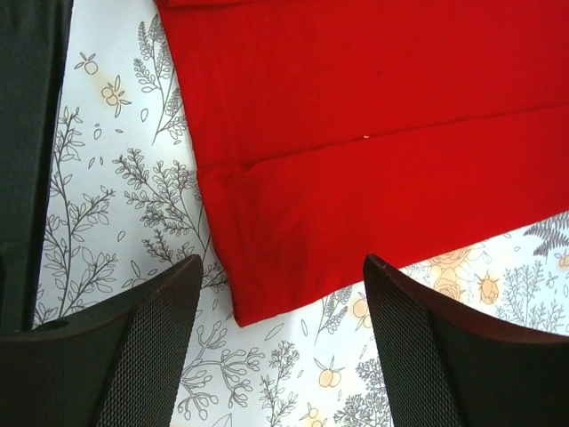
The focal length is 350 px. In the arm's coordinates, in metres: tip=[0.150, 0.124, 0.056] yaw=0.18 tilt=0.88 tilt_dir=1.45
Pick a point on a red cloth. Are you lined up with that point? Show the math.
Red cloth: pixel (394, 129)
Going straight down, the gripper lands at: (256, 249)
Error right in the picture ≈ 0.088 m
Error up in the picture ≈ 0.069 m
Picture right, in the arm's axes = (cos(yaw), sin(yaw)) = (cos(0.18), sin(0.18)) = (0.984, 0.179)
Picture up, in the arm's axes = (-sin(yaw), cos(yaw)) = (-0.179, 0.984)
Move = error right × picture right + error up × picture up = 0.088 × (0.984, 0.179) + 0.069 × (-0.179, 0.984) = (0.074, 0.084) m
New position = tip + move = (0.150, 0.124) + (0.074, 0.084) = (0.224, 0.208) m
Length of the move = √(0.074² + 0.084²) = 0.112 m
Lined up (within 0.02 m)? 0.112 ≥ 0.02, so no
